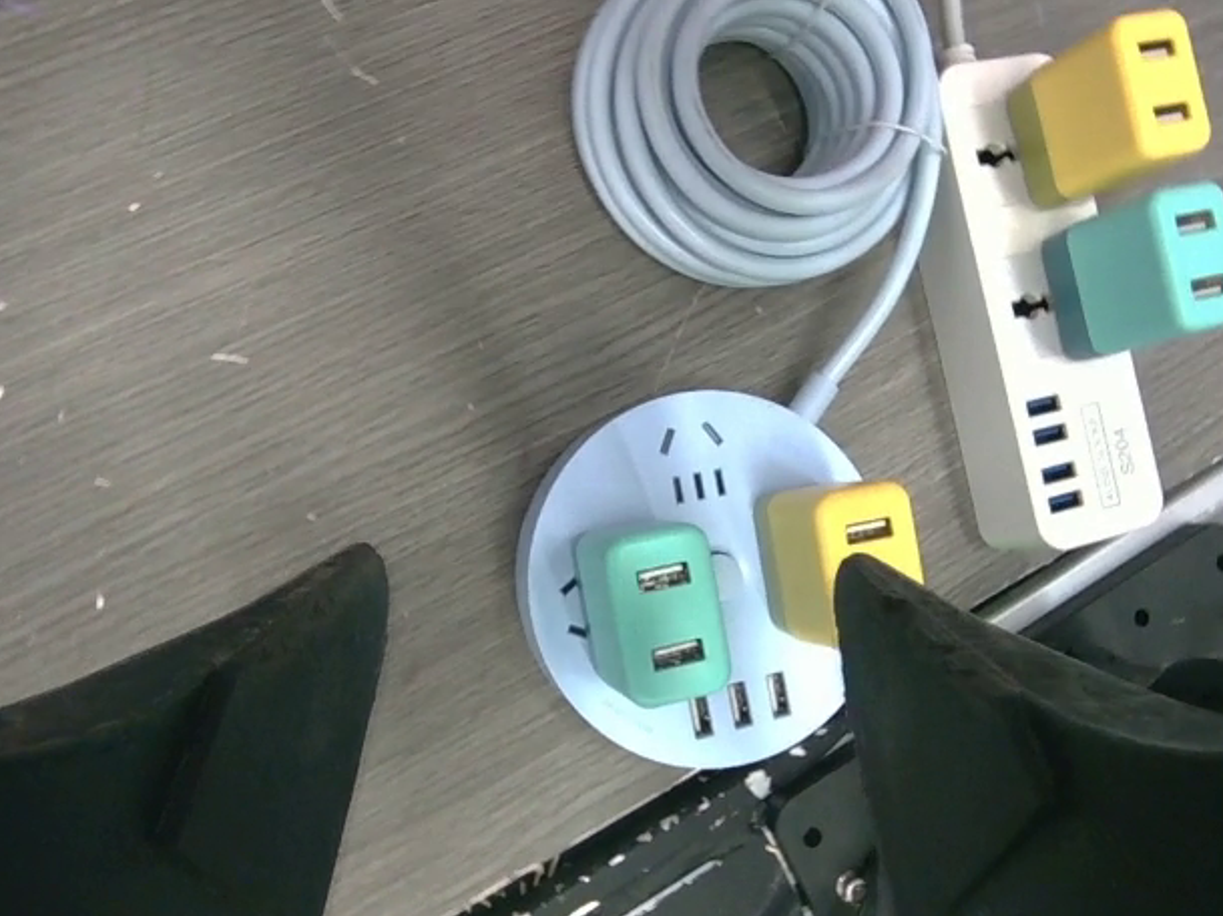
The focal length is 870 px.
Tap the white power strip on its right side, camera view. Does the white power strip end up closer or farther, relative to the green plug? Answer: closer
After a horizontal mirror of the image, is the white power strip found to the left or right of the round white socket? Answer: left
Scanning the picture left to right like English text, which would you reach first, the teal cube located at column 1147, row 266 or the round white socket? Answer: the round white socket
Poking the green plug so it drifts toward the teal cube located at column 1147, row 266: right or left side, as the camera sees it? Answer: left
